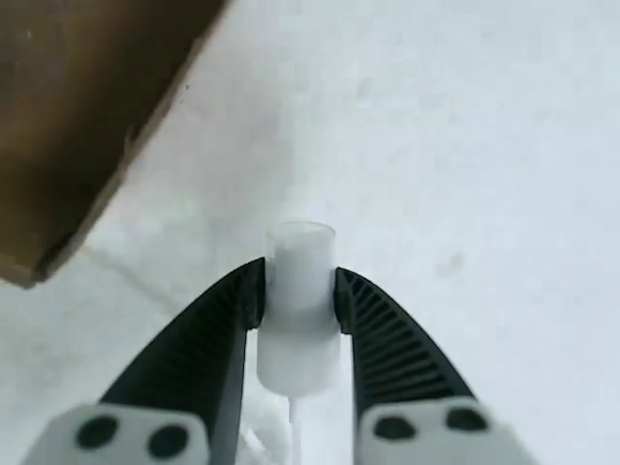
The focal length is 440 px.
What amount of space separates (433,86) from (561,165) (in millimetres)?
63

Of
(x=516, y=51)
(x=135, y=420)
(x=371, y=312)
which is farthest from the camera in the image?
(x=516, y=51)

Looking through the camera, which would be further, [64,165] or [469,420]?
[64,165]

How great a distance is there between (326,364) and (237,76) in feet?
0.318

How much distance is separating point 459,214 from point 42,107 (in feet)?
0.482

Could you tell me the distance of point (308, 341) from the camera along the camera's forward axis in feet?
0.430

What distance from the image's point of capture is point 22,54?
0.129 metres

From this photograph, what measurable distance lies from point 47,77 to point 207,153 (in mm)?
51

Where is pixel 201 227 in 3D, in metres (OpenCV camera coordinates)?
(-0.040, -0.002, 0.152)

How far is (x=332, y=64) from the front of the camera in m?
0.146

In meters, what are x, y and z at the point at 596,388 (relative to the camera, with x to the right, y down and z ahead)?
(0.132, 0.074, 0.207)

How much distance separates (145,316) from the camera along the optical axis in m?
0.156

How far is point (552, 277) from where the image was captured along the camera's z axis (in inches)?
7.28

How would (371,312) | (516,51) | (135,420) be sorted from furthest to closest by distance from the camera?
(516,51) → (371,312) → (135,420)

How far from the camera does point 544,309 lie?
0.189 metres

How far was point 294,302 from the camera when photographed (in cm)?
12.9

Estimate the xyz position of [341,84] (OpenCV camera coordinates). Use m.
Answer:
(0.008, -0.050, 0.149)

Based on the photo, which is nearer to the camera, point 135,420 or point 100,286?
point 135,420

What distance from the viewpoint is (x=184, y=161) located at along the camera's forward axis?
14.6cm

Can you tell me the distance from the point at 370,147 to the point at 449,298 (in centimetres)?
7.0

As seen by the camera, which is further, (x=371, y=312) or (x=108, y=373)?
(x=108, y=373)

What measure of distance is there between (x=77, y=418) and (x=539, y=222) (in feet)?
0.553

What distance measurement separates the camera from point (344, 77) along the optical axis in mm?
148
